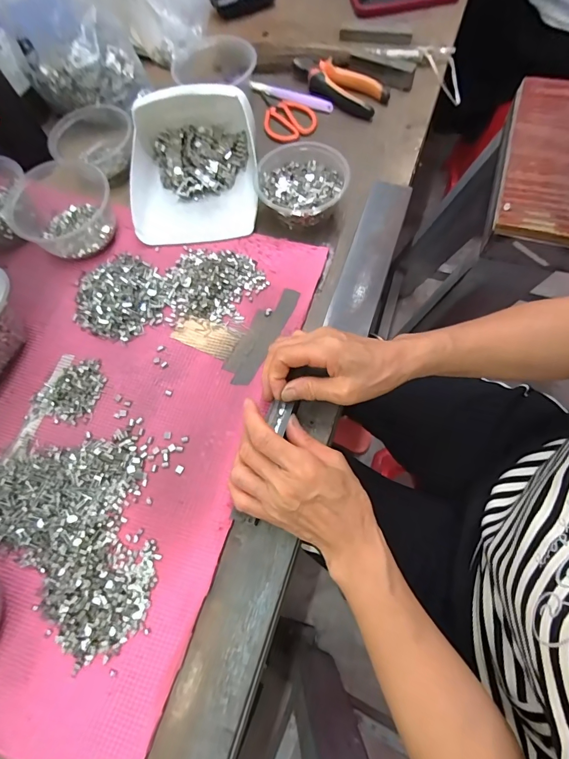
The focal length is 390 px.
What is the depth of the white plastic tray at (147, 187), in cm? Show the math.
Edges: (193, 84), (193, 244)
Actual size across the view ≈ 19.2 cm
Size in pixels = 244 - 84 = 160 px
Distance = focal length · actual size / size in pixels = 390 · 19.2 / 160 = 46.8 cm
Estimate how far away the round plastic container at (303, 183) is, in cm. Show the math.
Edges: (256, 180), (349, 180)
Actual size across the view ≈ 11.1 cm
Size in pixels = 349 - 256 = 93 px
Distance = focal length · actual size / size in pixels = 390 · 11.1 / 93 = 46.5 cm
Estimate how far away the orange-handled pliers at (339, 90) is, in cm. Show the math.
Edges: (293, 65), (388, 99)
Actual size across the view ≈ 14.6 cm
Size in pixels = √((388 - 293)² + (99 - 65)²) = 101 px
Distance = focal length · actual size / size in pixels = 390 · 14.6 / 101 = 56.4 cm
